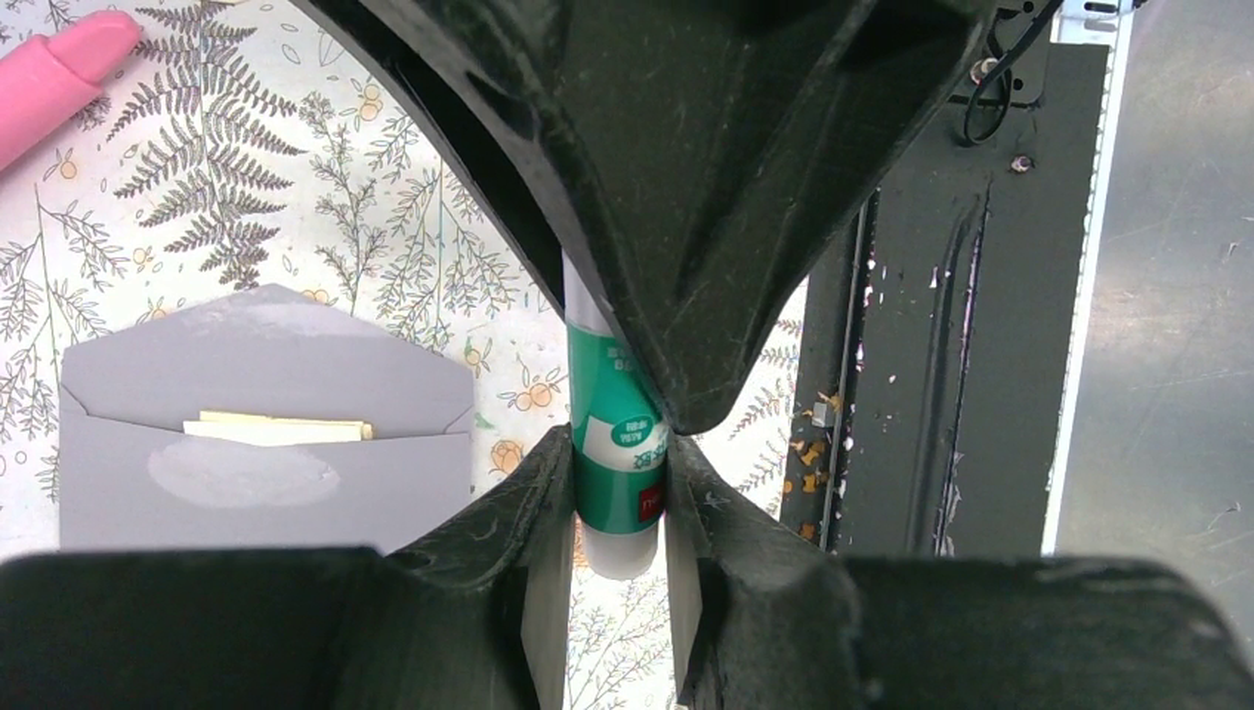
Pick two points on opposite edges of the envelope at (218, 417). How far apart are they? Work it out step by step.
Physical span: about 22.1 cm
Opposite edges: (61, 416), (472, 420)
Apparent span = sqrt((472 - 61)^2 + (420 - 416)^2) = 411 px
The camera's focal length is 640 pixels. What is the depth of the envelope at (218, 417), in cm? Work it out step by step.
Distance = focal length * physical span / apparent span = 640 * 22.1 / 411 = 34.4 cm
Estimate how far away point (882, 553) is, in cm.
36.1
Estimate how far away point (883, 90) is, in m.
0.088
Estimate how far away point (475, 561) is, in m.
0.073
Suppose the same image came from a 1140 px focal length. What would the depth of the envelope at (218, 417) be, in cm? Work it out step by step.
Distance = focal length * physical span / apparent span = 1140 * 22.1 / 411 = 61.3 cm
